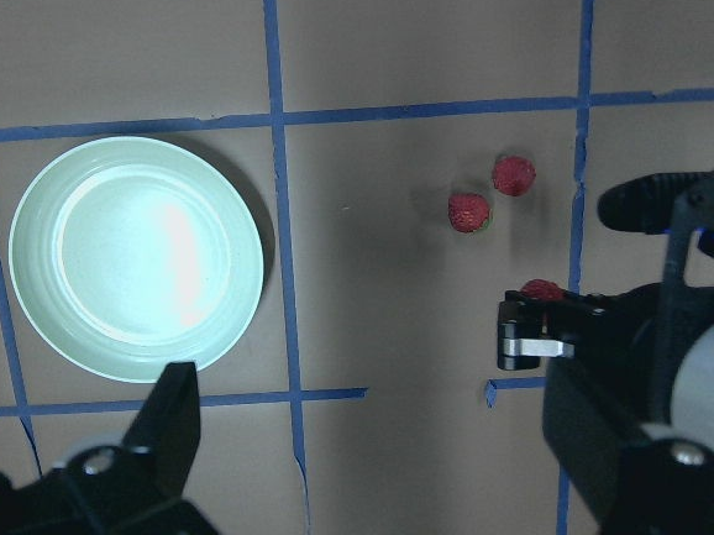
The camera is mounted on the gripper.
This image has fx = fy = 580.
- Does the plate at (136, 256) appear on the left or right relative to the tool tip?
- Left, that's it.
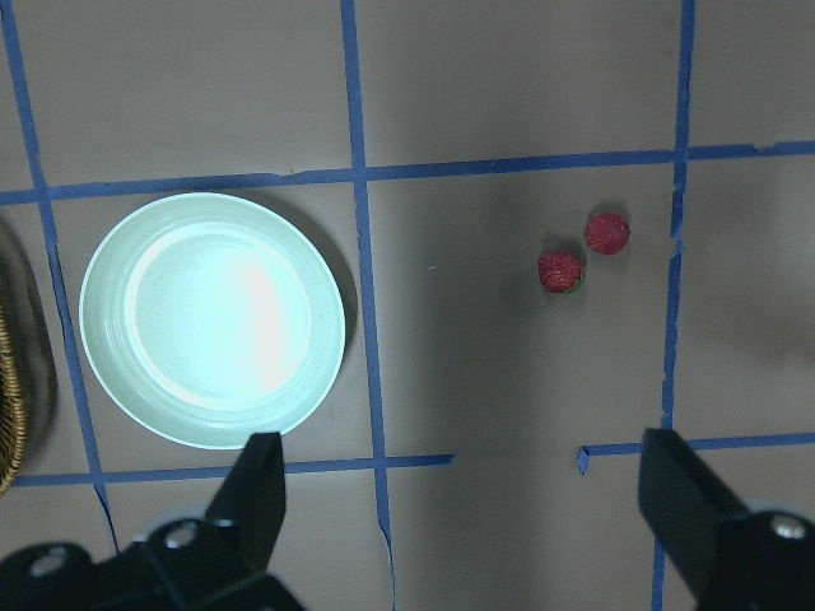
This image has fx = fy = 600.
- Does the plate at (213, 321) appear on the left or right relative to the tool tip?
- Left, that's it.
